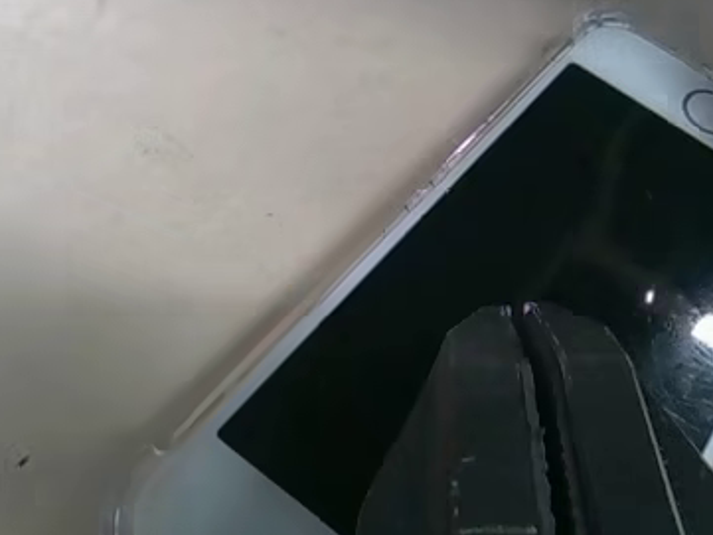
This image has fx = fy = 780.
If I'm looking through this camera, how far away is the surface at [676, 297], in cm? about 11.4cm
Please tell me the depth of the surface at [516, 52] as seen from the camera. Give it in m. about 0.142m
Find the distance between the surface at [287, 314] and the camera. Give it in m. about 0.111m
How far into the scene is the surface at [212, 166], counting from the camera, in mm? about 124mm
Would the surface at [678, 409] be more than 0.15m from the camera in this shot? no
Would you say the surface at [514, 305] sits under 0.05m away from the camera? no
